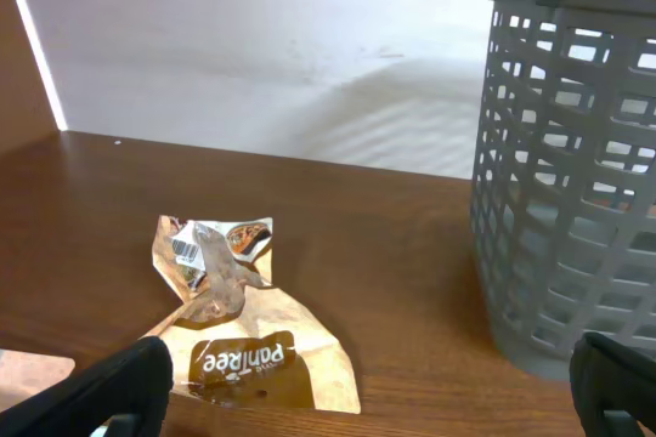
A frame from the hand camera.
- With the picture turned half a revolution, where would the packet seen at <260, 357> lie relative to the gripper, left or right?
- right
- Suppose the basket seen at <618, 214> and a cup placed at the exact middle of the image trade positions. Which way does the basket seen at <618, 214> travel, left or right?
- left
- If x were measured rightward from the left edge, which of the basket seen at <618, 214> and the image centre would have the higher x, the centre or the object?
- the object
